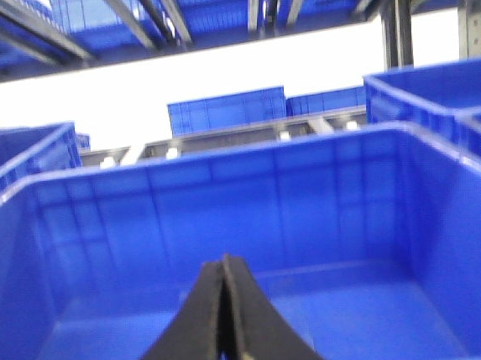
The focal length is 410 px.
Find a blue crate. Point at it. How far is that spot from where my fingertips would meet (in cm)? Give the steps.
Where the fingertips would meet: pixel (223, 290), depth ≈ 11.7 cm
Blue crate: pixel (222, 112), depth ≈ 135.7 cm
Ahead = object depth - fingertip depth = 135.7 - 11.7 = 124.0 cm
Right of the fingertips ≈ 0.4 cm
Down from the fingertips ≈ -25.2 cm
Distance = sqrt(ahead^2 + right^2 + down^2) = sqrt(124.0^2 + 0.4^2 + (-25.2)^2) = 126.5 cm
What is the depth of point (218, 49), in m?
1.808
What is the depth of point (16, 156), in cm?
76.7
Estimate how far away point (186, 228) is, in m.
0.460
